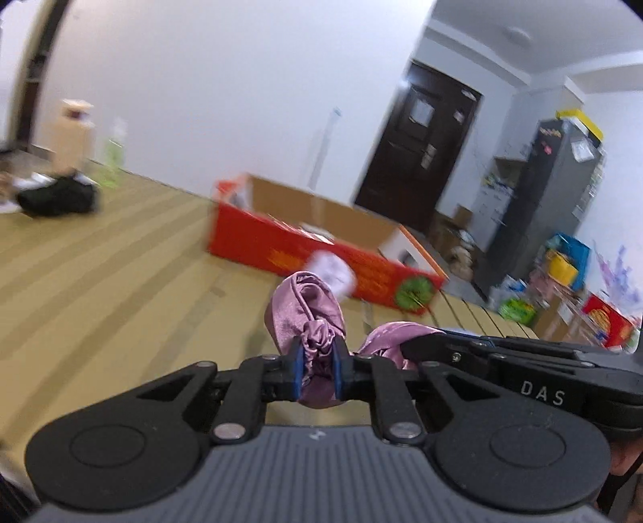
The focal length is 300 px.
dist the purple satin scrunchie near (310, 322) to the wood floor near (121, 258): 0.9 feet
measured distance the point at (356, 24) to the point at (518, 103): 9.7 feet
the point at (265, 347) depth from viewpoint: 0.9 feet
